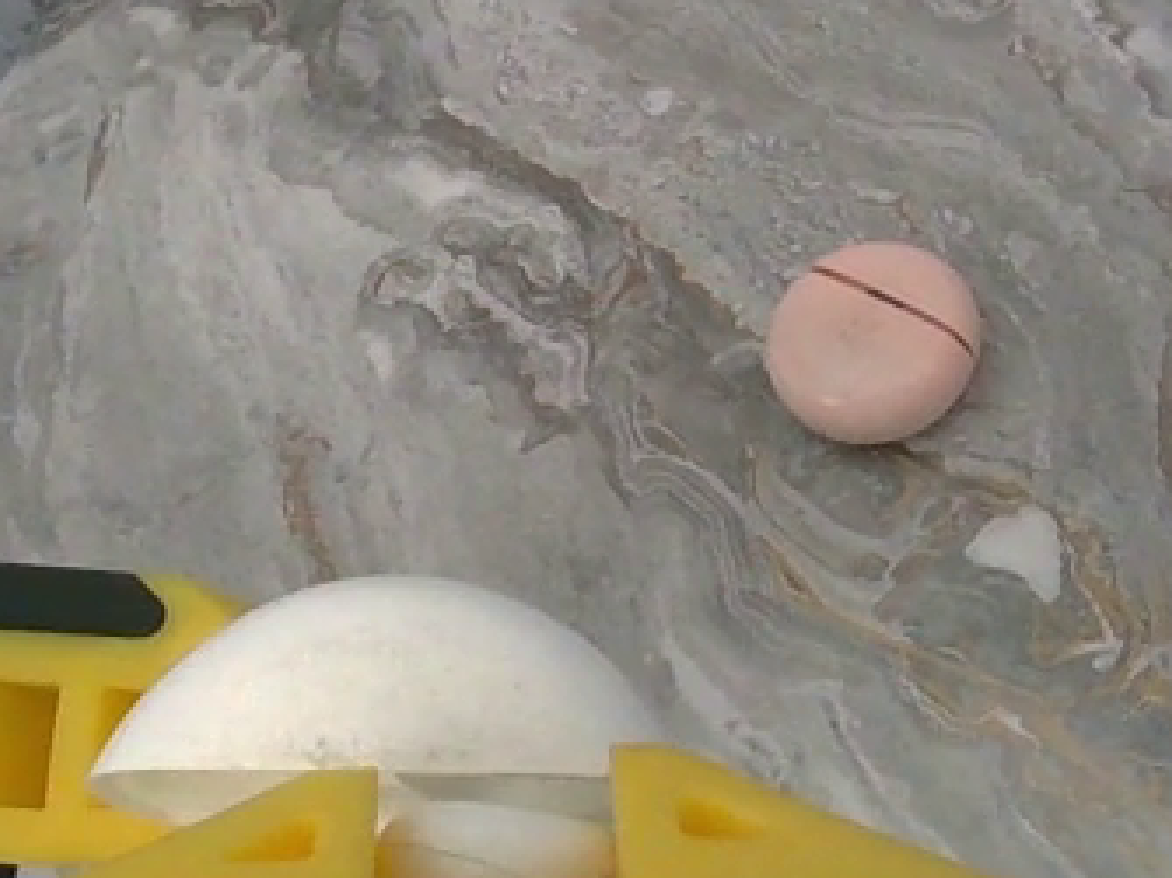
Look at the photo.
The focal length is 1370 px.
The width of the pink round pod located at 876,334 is 0.05 m.
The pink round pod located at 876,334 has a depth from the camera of 0.31 m.
